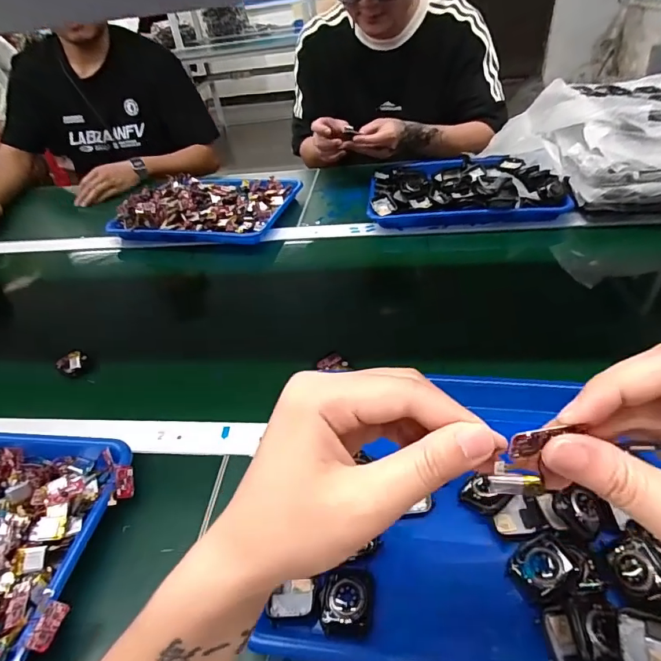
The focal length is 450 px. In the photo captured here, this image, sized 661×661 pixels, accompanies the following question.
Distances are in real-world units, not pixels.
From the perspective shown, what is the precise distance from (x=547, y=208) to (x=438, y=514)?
21.49 inches

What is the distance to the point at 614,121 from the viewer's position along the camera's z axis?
0.675 m

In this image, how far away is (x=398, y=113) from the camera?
1.065 metres

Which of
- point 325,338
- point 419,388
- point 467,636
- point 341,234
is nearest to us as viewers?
point 419,388

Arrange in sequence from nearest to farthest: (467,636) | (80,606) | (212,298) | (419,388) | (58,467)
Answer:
(419,388), (467,636), (80,606), (58,467), (212,298)

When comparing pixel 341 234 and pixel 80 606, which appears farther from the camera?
pixel 341 234

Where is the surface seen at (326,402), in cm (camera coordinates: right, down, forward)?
(-0.1, 2.7, 16.7)

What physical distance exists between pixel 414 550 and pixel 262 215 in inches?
25.67

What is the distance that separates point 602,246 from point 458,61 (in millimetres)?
524

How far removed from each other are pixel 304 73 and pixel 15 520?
1059 millimetres

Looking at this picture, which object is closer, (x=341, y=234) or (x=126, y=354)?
(x=126, y=354)

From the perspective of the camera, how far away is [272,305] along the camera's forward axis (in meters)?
0.956

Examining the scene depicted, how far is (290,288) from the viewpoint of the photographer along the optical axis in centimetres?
97.1

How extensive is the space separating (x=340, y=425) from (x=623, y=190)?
0.694m

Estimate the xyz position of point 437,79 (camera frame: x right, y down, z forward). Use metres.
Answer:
(0.238, -0.561, 0.995)

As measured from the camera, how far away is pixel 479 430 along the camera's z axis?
16.6cm

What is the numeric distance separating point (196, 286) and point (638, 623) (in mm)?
758

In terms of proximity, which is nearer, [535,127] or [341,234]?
[341,234]

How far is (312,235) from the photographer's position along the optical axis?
78.7cm

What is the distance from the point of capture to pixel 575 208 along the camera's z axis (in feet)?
2.280

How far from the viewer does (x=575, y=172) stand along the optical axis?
2.317ft

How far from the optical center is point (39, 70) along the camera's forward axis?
1087 millimetres

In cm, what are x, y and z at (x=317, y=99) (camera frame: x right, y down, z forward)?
(-3.2, -56.5, 109.3)
